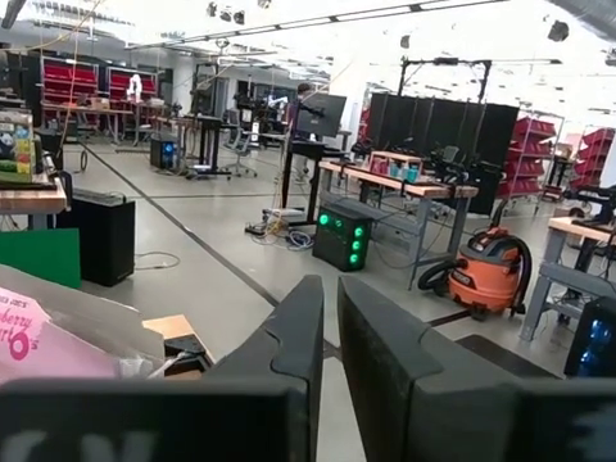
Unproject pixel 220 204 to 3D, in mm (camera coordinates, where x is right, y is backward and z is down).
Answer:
(-1107, -5157, -330)

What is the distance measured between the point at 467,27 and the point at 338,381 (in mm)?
4703

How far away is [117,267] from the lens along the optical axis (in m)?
2.763

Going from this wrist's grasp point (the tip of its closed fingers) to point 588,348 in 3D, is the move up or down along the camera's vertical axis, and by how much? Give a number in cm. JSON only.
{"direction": "down", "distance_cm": 61.6}

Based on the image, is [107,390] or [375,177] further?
[375,177]

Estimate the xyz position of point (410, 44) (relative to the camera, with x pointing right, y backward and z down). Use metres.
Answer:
(1.271, -5.243, -2.340)

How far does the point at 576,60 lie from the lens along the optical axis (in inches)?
192.93

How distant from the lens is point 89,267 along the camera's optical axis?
2739 millimetres

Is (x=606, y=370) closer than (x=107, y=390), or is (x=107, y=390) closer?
(x=107, y=390)

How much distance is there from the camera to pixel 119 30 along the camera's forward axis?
17.277 feet

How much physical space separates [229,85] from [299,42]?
111.1 centimetres

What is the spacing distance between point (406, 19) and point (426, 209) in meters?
3.133

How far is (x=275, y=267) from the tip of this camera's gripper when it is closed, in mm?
3391

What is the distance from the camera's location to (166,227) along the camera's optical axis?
13.309ft

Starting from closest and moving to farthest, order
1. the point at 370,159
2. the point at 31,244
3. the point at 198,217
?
the point at 31,244, the point at 370,159, the point at 198,217

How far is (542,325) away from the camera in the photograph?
299.5 centimetres

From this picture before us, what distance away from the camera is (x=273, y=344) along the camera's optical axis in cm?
6.9

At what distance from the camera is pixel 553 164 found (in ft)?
16.689

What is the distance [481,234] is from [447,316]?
654mm

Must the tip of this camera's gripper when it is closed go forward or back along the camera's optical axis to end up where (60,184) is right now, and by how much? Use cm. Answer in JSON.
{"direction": "forward", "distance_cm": 176.6}

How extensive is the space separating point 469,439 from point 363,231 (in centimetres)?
353.4

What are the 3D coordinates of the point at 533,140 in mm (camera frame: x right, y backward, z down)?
(2617, -4952, -1055)

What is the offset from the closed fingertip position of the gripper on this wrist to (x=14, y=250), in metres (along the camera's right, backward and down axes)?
(-1.159, -1.453, 0.061)

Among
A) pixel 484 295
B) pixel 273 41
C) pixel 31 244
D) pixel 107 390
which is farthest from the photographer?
pixel 273 41

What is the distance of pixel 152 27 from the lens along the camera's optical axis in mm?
5336

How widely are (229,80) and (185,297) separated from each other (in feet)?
12.674

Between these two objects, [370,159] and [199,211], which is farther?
[199,211]
